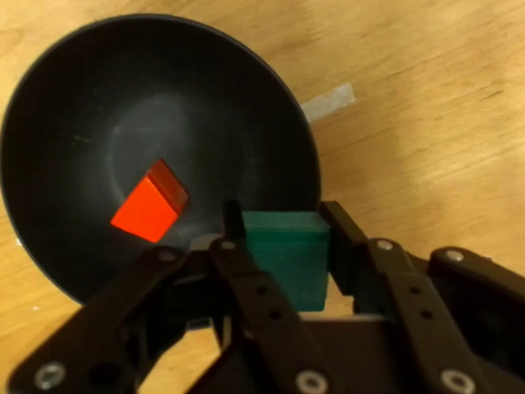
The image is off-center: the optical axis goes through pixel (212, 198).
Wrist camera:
**x, y, z in mm of the pale tape strip relative to the camera (x right, y down, z forward)?**
[73, -59, 247]

